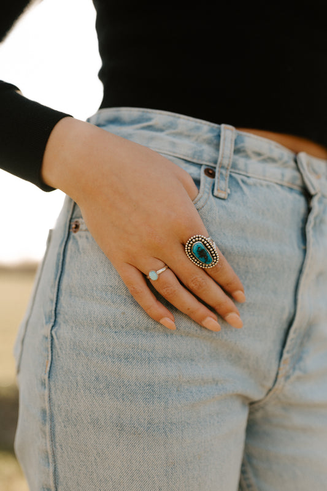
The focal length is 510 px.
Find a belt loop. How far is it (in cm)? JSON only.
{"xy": [224, 160], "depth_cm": 38.3}
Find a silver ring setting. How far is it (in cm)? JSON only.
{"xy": [202, 251], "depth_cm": 34.6}
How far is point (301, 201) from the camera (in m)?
0.42
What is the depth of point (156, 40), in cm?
39.3
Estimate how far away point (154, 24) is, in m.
0.39
